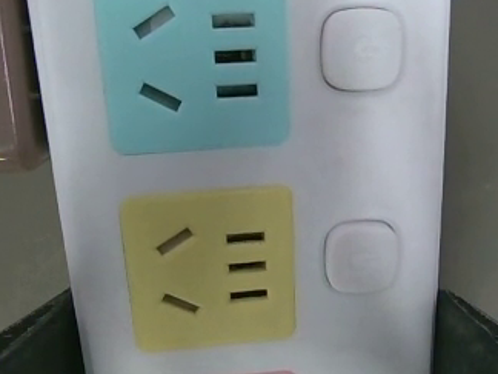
jaw tips to the white power strip at (240,2) forward along the approach axis (centimeters):
2
